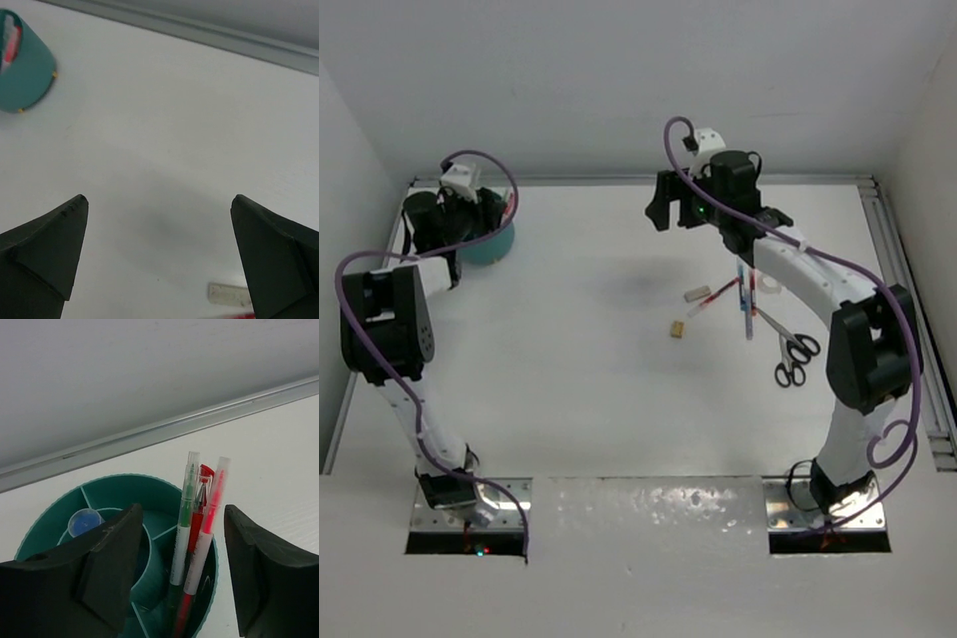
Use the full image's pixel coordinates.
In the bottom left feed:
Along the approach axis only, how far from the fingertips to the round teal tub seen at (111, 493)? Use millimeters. 56 mm
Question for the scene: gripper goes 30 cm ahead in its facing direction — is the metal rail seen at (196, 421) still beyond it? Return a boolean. false
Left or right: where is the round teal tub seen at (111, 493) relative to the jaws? left
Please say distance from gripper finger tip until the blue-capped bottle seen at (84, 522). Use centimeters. 5.2 cm
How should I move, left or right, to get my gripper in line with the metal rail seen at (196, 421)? right
